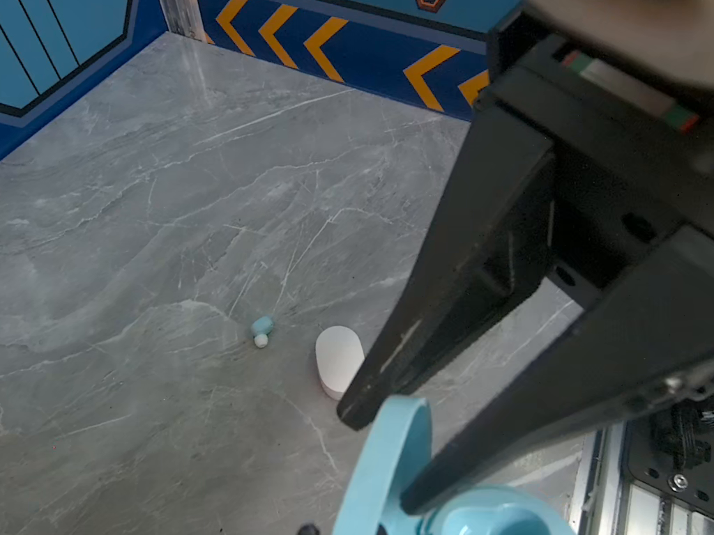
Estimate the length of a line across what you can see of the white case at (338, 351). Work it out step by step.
Physical span ~ 5.1 cm
Opposite edges: (320, 383), (351, 330)
Span in the image = sqrt((351 - 320)**2 + (383 - 330)**2) = 61 px
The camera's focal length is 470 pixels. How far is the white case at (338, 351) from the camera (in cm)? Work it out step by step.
Distance = focal length * physical span / span in the image = 470 * 5.1 / 61 = 39.3 cm
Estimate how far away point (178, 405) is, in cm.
40.3
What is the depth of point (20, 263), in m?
0.490
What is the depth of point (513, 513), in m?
0.118
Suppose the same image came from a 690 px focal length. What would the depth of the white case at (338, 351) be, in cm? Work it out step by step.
Distance = focal length * physical span / span in the image = 690 * 5.1 / 61 = 57.7 cm
